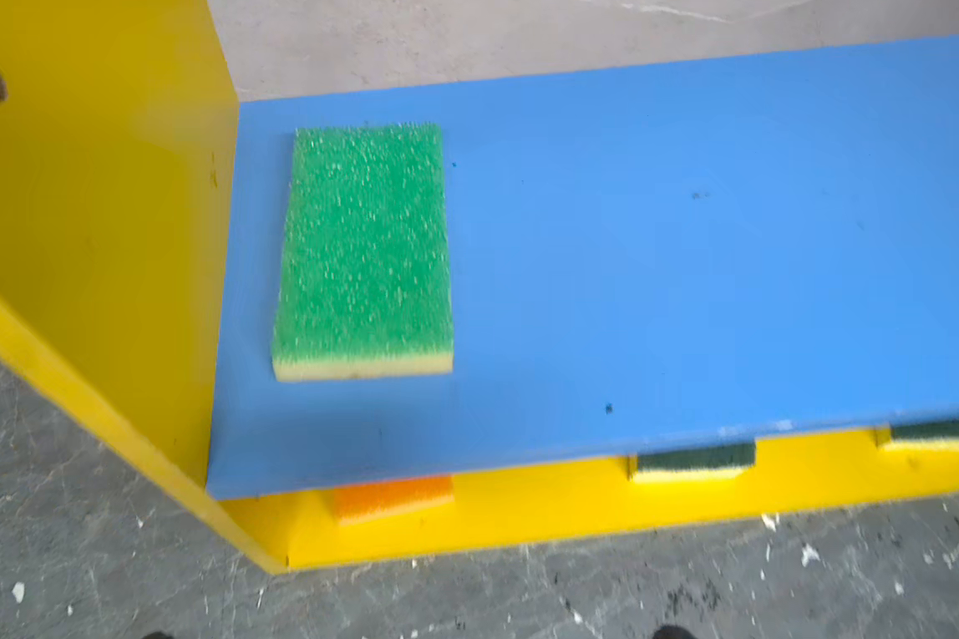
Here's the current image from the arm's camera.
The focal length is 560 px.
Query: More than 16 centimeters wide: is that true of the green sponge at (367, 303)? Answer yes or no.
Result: No.
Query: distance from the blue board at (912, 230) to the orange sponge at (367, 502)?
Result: 28.4 centimeters.
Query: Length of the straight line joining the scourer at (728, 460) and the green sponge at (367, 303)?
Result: 23.3 centimeters.
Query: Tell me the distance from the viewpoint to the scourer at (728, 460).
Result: 31.5 centimeters.
